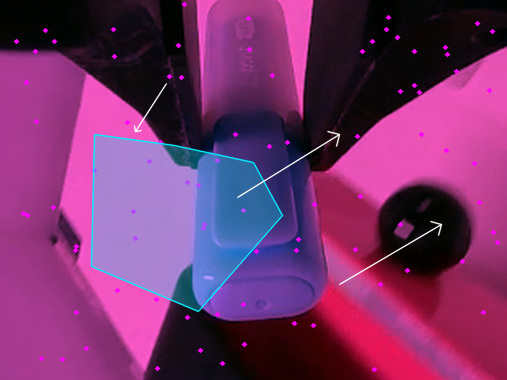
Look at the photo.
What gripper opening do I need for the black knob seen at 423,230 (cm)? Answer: Roughly 3.0 cm.
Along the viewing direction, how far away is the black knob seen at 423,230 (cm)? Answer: Roughly 19.9 cm.
